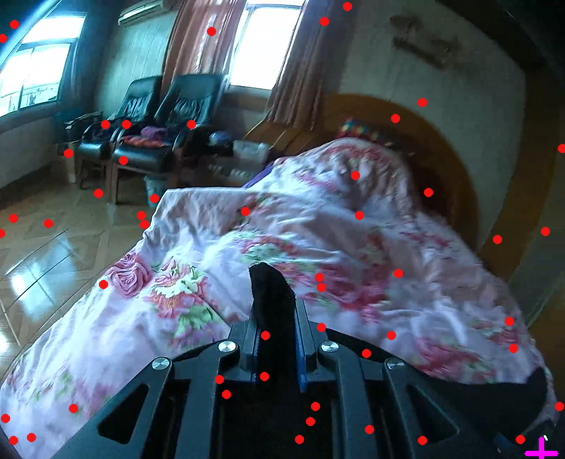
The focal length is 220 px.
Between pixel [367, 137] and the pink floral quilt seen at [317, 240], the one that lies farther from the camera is pixel [367, 137].
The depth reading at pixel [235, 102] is 1.47 m.
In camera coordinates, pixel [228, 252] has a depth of 0.31 m.
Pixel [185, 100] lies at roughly 1.39 m from the camera.
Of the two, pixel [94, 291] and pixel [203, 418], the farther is pixel [94, 291].
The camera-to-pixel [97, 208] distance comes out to 1.26 m.
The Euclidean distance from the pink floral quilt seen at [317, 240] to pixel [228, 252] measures 0.17 m.
